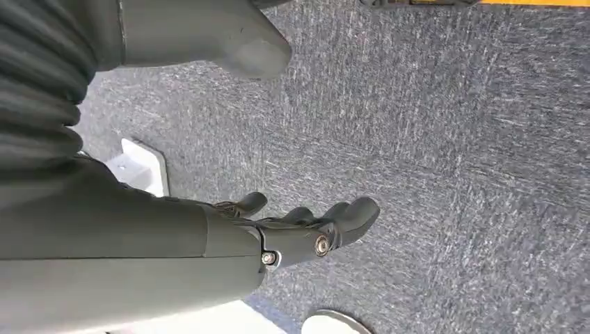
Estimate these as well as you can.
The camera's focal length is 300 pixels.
> Please compute the straight-line distance between the surface at (307, 193) and the surface at (495, 209). [centimetres] Digits only.
43.1
> How far back from the lens is the surface at (216, 74), in centimetres? Digits only.
85.4
> Camera distance of the surface at (466, 130), in centimetres? Digits only.
54.9
> What distance is the surface at (407, 164) from the camera at, in centimetres? Digits only.
63.5
> Depth estimate for the surface at (499, 102), please. [centimetres] Digits only.
50.6
> Range to the surface at (495, 209), in centimetres? Digits only.
56.9
